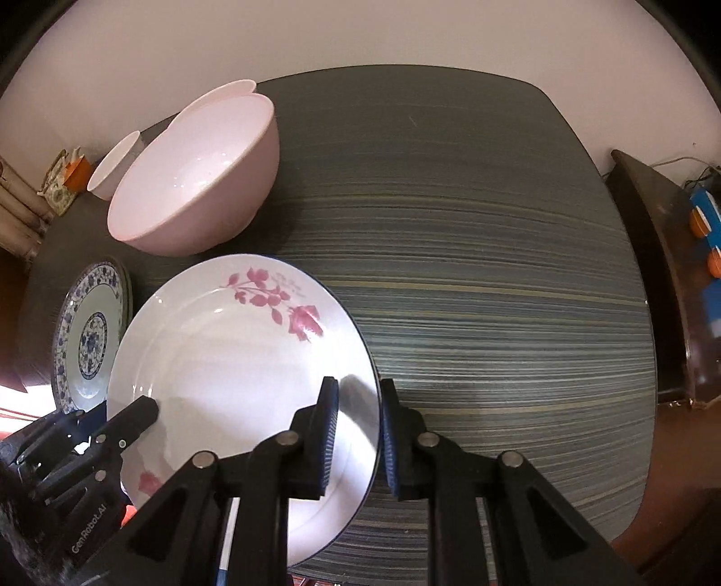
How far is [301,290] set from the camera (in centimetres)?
11.9

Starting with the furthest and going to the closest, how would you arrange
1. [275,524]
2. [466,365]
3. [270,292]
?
[466,365] > [270,292] > [275,524]

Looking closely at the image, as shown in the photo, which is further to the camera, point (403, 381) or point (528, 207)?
point (528, 207)

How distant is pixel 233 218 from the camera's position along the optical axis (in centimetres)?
16.0

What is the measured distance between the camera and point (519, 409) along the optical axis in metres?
0.136

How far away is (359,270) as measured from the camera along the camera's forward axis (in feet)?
0.578

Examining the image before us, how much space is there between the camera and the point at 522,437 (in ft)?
0.424

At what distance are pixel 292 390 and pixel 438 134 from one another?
9.60 inches

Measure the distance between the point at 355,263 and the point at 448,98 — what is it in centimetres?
24.9

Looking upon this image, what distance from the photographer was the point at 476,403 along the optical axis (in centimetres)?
14.1

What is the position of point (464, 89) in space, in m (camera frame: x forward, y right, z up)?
(0.248, 0.132, 0.281)

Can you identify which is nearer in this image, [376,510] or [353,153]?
[376,510]

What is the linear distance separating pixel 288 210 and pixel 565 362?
0.226 m

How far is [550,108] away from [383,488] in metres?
0.454

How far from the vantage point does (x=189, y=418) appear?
12.2 cm

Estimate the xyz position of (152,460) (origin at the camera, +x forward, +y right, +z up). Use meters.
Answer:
(0.108, -0.119, -0.086)

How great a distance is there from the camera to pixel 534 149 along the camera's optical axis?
19.9cm
